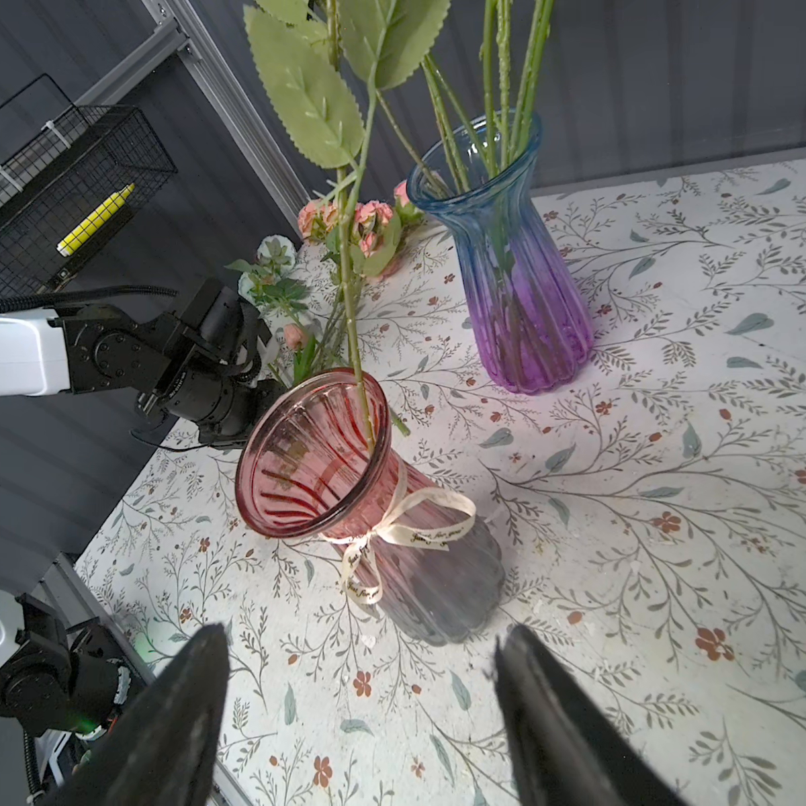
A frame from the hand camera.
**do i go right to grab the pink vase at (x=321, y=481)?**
No

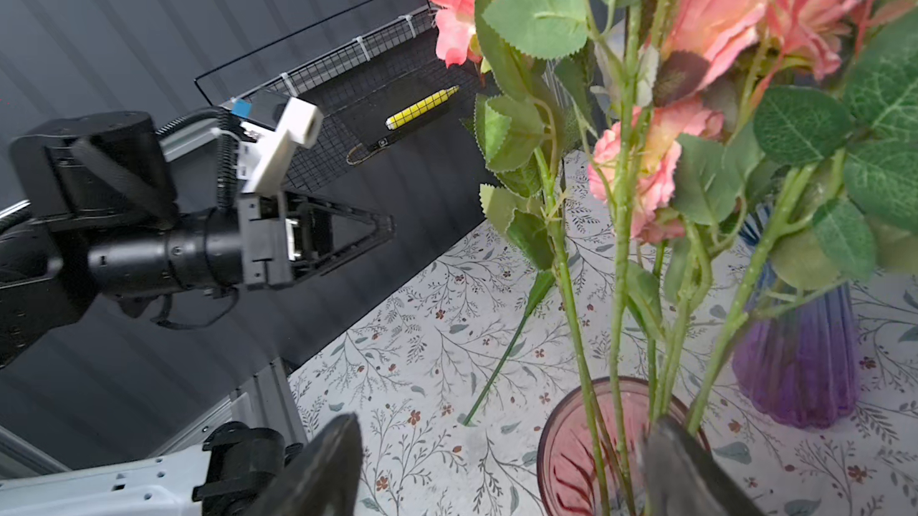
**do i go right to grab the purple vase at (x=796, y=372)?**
Yes

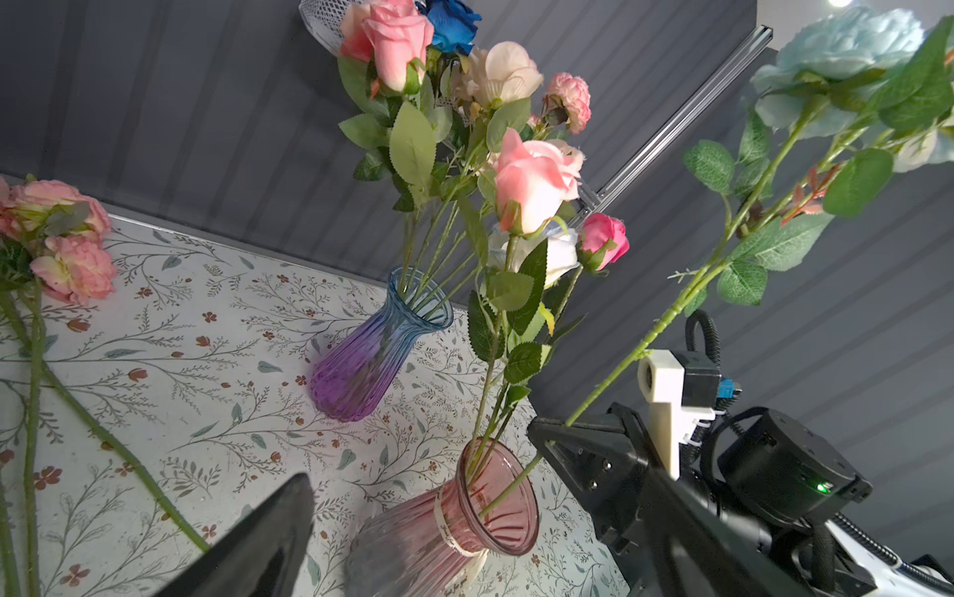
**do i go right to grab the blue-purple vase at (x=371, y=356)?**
No

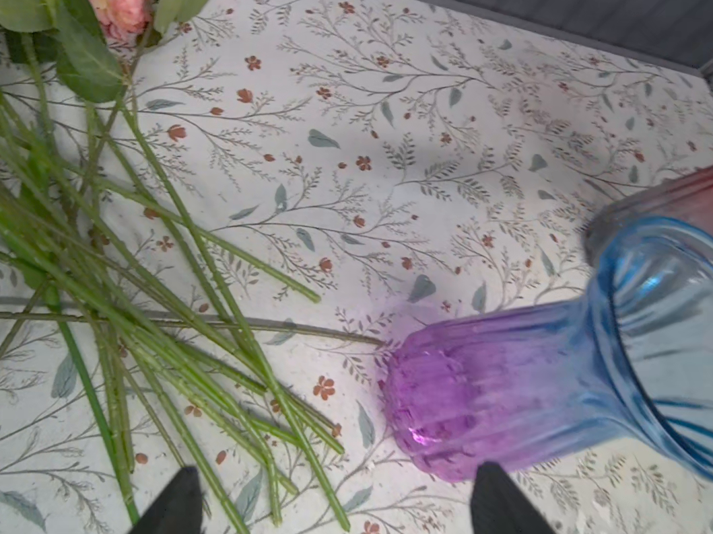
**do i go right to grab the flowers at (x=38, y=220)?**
No

